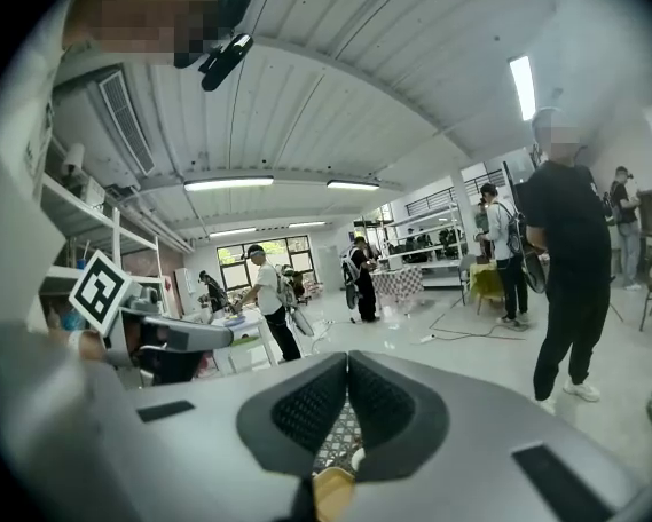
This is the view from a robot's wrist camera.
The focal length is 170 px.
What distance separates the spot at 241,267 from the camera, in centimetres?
455.9 centimetres.
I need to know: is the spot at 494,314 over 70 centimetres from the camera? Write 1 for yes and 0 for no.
1
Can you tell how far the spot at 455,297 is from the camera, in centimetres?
266.2 centimetres.
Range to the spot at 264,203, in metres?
3.703 metres.
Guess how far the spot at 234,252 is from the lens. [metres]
4.517 metres.
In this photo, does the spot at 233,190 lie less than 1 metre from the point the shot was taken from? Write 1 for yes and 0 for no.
0
